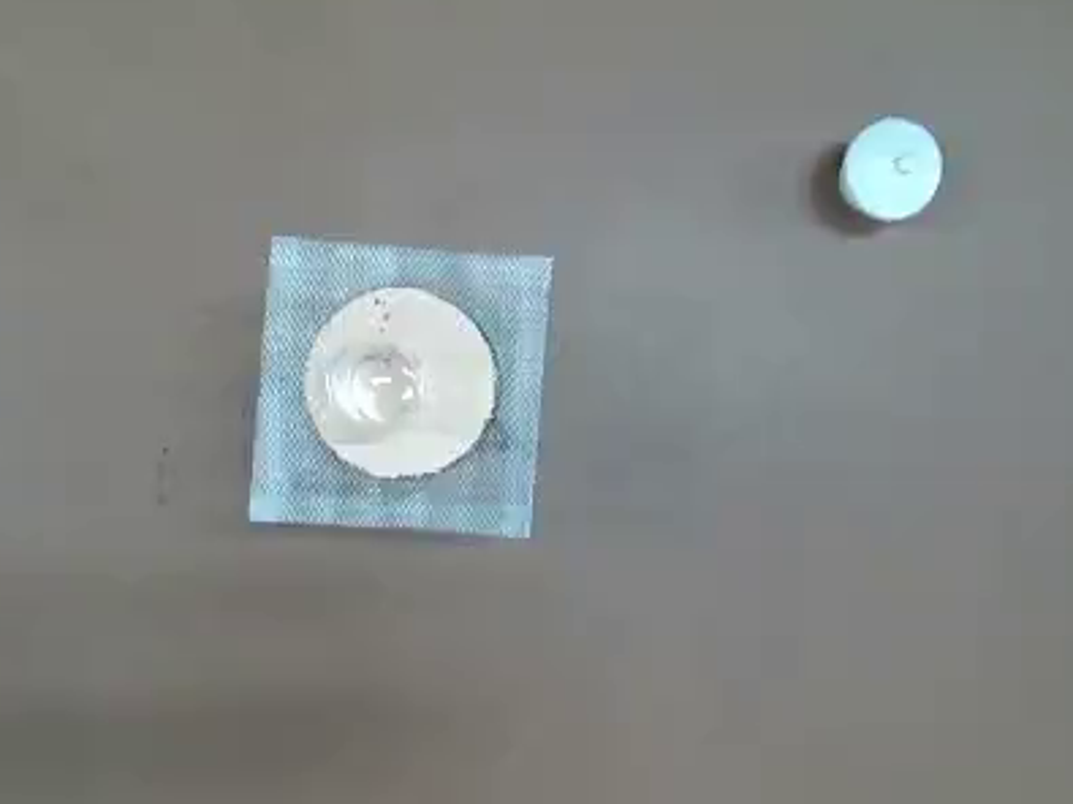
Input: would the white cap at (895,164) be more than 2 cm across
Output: Yes.
